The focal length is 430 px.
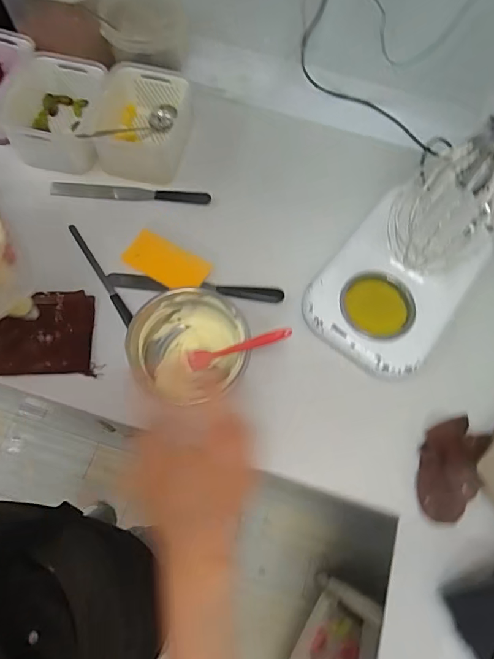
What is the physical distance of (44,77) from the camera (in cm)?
88.4

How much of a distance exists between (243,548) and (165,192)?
106.0 centimetres

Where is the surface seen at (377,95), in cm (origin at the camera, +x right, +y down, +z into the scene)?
(27.7, -49.5, 91.9)

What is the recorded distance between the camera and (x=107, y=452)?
1372 millimetres

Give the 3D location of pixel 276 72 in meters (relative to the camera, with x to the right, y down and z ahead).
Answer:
(0.065, -0.571, 0.964)

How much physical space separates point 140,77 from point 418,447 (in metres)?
0.85

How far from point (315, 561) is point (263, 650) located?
267 millimetres

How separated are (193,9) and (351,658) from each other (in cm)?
141.8

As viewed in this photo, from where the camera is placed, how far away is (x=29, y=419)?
142.1cm

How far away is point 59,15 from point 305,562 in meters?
1.45

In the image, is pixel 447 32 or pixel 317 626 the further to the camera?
pixel 317 626

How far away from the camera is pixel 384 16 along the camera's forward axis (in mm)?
799

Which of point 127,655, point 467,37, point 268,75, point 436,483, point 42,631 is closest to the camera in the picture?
point 42,631

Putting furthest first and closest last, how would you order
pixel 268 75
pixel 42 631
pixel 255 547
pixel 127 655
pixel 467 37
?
1. pixel 255 547
2. pixel 268 75
3. pixel 467 37
4. pixel 127 655
5. pixel 42 631

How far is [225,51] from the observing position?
94.1 centimetres

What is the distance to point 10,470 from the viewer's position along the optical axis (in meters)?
1.35

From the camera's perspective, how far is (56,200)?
0.84 metres

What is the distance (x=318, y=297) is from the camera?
2.449 ft

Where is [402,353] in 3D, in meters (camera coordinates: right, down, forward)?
(0.255, 0.039, 0.710)

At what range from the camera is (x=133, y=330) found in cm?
67.3

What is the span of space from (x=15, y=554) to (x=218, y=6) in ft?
3.20

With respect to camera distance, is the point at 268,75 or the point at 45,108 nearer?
the point at 45,108

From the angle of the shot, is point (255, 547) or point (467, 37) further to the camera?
point (255, 547)
